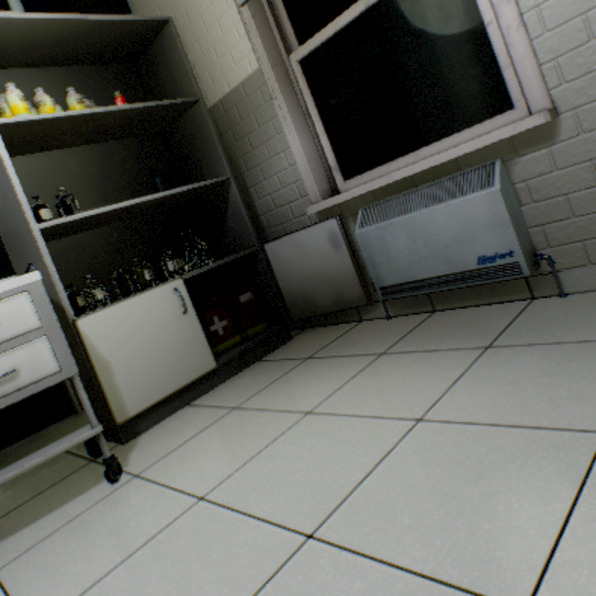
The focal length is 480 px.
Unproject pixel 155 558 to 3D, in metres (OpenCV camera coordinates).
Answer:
(-0.37, 0.67, 1.34)

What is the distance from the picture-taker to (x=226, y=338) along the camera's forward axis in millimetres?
2855

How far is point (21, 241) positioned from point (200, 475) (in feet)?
4.84

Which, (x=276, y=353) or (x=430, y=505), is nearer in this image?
(x=430, y=505)

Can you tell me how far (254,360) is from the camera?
9.51ft

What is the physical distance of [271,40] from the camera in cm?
263

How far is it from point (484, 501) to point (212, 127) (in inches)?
98.6

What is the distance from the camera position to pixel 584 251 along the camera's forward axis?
1.93 m

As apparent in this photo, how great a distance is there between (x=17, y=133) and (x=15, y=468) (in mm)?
1558

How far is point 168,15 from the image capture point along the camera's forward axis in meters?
3.05

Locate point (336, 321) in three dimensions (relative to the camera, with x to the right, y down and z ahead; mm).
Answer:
(237, 129, 3031)

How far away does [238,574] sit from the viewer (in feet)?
3.79

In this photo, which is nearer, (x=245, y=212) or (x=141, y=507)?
(x=141, y=507)

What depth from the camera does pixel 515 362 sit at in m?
1.63

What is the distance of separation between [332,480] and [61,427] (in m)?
1.34

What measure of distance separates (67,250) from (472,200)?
2194 mm

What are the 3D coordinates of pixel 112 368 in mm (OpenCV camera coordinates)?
(-872, 318, 2312)

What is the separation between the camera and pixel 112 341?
2.33m

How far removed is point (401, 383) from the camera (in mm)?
1813

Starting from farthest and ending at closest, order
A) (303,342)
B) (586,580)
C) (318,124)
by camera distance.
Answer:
1. (303,342)
2. (318,124)
3. (586,580)

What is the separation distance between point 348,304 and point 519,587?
2.00 m

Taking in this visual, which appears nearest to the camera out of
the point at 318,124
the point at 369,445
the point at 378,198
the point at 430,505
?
the point at 430,505

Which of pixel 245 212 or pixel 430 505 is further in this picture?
pixel 245 212
